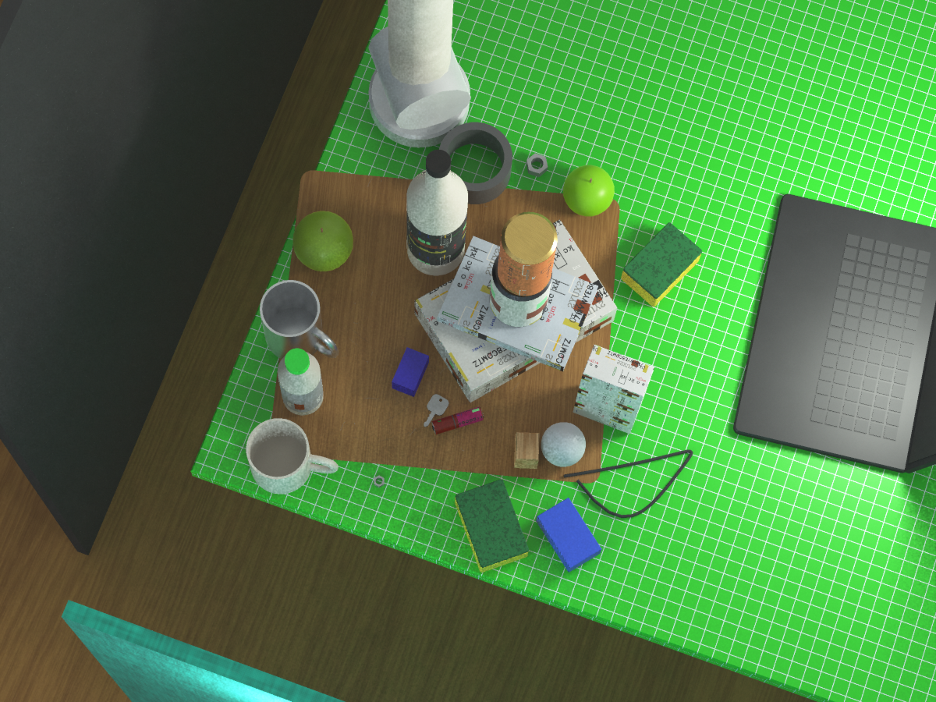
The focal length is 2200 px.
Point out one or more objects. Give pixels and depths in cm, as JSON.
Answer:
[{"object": "box", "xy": [612, 388], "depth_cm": 267.7}, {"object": "bottle", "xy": [436, 217], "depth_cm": 269.4}]

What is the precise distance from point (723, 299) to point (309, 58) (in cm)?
133.1

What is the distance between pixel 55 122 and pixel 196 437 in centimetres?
115.3

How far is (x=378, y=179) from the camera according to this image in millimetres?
2921

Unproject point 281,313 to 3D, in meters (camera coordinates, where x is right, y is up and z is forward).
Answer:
(-0.243, 0.048, 2.858)

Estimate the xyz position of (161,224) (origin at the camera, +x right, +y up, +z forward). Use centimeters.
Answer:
(-47.1, 19.5, 338.8)

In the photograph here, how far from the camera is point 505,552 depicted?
273.8 centimetres

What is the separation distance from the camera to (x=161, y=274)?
3500 millimetres

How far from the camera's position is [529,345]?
9.122ft

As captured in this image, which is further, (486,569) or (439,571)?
(439,571)

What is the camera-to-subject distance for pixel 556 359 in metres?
2.775

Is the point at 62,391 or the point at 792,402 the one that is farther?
the point at 62,391

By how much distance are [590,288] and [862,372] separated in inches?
14.63

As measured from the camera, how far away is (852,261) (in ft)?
9.483

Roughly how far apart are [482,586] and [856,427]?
1.029m

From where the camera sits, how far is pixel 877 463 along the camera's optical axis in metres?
2.809

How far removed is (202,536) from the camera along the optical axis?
3700 mm
